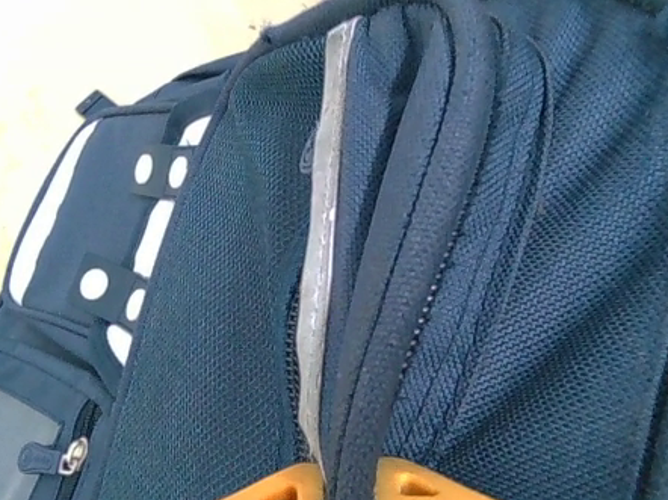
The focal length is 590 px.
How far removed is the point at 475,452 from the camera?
0.092 meters

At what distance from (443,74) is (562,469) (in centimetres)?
6.4

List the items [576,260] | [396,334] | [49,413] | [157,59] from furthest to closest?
[157,59]
[49,413]
[576,260]
[396,334]

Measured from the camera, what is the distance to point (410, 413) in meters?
0.089

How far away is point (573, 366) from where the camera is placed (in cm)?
9.3

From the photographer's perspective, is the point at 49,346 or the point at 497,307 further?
the point at 49,346

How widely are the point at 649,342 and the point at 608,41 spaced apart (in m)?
0.059

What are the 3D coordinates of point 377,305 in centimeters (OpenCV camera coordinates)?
(0.6, 0.8, 8.0)

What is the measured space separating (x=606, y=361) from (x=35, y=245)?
0.303m

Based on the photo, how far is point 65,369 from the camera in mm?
284

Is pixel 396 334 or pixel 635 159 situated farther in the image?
pixel 635 159

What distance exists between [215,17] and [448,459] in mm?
480

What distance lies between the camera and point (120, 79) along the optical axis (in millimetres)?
497

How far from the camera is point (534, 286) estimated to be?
3.84 inches

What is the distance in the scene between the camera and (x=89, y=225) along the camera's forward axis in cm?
30.4

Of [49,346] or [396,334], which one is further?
[49,346]

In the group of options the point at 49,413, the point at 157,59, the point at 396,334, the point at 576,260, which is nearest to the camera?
the point at 396,334

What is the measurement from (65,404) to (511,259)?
0.247 meters

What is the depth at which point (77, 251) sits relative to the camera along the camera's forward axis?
30.2 cm

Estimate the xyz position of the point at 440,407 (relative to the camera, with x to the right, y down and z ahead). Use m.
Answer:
(0.017, 0.025, 0.092)

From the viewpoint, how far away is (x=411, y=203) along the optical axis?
0.282ft

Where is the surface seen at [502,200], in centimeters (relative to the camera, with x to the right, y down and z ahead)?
(2.9, -0.8, 10.1)

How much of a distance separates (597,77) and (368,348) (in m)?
0.072
